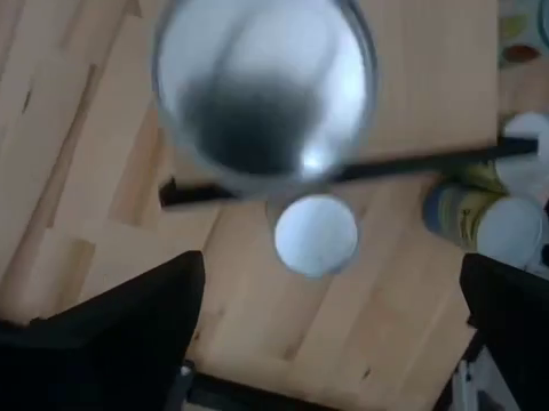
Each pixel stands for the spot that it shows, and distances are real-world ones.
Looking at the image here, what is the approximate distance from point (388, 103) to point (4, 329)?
0.382m

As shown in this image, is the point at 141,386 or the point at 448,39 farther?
the point at 448,39

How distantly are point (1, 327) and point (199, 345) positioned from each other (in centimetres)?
17.6

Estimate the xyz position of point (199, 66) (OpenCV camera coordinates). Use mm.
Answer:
(-21, -39, 105)

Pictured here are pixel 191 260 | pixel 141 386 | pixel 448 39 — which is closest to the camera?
pixel 141 386

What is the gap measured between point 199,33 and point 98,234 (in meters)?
0.298

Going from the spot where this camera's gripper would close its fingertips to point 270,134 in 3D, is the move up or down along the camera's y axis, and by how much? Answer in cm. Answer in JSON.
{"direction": "up", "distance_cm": 4.1}

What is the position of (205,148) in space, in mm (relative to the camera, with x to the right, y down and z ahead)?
(-20, -17, 112)

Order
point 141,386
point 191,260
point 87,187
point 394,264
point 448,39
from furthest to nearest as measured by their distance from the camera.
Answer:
point 394,264 > point 87,187 > point 448,39 > point 191,260 > point 141,386

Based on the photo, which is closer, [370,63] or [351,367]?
[370,63]

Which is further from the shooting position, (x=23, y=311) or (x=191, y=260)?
(x=23, y=311)

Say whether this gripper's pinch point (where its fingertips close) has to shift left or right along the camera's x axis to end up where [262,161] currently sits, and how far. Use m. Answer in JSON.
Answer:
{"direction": "left", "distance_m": 0.023}

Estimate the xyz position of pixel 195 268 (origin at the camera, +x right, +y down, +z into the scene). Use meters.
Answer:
(-0.020, 0.016, 0.097)

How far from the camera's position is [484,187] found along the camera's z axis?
12.11 inches

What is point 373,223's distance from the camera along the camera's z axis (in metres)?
0.377

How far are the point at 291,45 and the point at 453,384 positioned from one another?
45.4 cm

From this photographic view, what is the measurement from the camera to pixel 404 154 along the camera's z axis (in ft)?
0.682

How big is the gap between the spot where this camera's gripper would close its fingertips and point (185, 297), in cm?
4.4

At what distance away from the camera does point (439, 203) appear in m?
0.344

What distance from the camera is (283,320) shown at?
1.291 feet

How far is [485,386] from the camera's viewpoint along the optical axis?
1.346 feet

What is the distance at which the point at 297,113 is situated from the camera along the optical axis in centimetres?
11.1

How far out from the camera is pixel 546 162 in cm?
27.5

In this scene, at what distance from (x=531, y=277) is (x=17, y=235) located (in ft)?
1.268

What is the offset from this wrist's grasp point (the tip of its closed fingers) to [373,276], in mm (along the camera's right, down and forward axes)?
(87, 57, 281)

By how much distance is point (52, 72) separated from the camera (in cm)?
32.0

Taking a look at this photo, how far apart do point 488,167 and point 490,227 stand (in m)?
0.049
